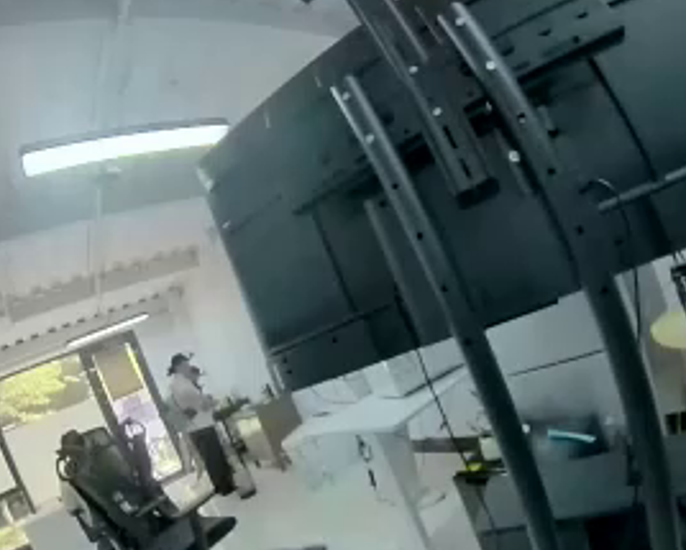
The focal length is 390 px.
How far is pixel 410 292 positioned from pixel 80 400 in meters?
5.639

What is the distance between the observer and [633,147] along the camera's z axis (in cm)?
58.1

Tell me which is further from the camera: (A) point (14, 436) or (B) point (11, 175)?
(A) point (14, 436)

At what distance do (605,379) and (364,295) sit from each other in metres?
1.039

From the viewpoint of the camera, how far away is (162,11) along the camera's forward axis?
5.403 ft

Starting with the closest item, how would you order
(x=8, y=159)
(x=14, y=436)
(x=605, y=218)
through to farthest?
(x=605, y=218) → (x=8, y=159) → (x=14, y=436)

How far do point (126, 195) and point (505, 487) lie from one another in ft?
10.680

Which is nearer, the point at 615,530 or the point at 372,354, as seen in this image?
the point at 372,354

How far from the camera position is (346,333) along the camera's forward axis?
82.0 centimetres

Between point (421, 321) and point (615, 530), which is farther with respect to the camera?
point (615, 530)

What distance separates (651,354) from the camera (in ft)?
3.851

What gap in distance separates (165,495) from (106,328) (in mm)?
3448

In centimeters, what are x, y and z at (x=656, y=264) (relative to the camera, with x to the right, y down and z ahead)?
(124.2, -8.6, 133.8)

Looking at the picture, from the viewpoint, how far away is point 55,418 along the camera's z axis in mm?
4300

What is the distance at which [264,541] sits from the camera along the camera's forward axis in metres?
2.292

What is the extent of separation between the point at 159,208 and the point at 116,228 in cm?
66.8

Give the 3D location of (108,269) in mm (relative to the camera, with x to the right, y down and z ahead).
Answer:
(-2786, -140, 4220)

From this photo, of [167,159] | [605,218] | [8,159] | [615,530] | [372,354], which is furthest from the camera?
[167,159]

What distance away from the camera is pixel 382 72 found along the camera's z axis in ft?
2.579

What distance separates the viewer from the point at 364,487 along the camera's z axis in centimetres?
259.5

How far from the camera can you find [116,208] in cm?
285.8

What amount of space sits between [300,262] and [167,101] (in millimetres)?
2214

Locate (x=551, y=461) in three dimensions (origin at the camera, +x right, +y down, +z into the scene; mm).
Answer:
(664, 558, 1042)
